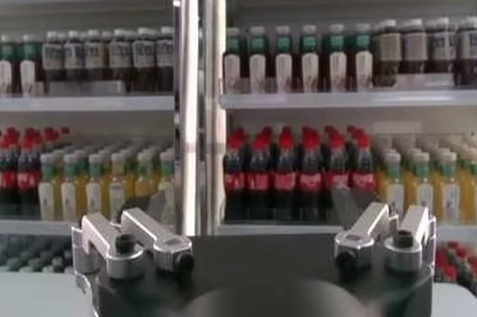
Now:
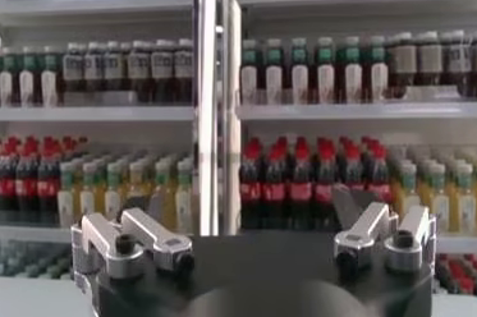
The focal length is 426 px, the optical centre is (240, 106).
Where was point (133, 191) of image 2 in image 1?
[115, 182]
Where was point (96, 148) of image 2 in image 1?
[78, 139]
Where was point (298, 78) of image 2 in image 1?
[282, 67]
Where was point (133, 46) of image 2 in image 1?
[114, 35]
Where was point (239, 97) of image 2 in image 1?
[222, 86]
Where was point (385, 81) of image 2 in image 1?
[370, 69]
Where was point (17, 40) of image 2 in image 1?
out of view
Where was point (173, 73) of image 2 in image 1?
[154, 62]
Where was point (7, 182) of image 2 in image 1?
out of view
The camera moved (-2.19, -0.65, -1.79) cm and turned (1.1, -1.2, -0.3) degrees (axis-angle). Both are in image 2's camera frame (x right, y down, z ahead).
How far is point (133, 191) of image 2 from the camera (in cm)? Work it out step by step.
Match in image 1: (115, 182)
Lens distortion: small
With the camera's turn undone = (115, 182) rotated by (-1.1, 1.2, 0.3) degrees = (124, 189)
Disparity in x = 124 - 133 = -9 px, too small to triangulate
Depth ≈ 122.8 cm
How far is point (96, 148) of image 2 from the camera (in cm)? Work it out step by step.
Match in image 1: (78, 139)
Lens distortion: small
With the camera's turn undone = (78, 139) rotated by (-1.1, 1.2, 0.3) degrees = (88, 146)
Disparity in x = 88 - 96 = -8 px, too small to triangulate
Depth ≈ 152.7 cm
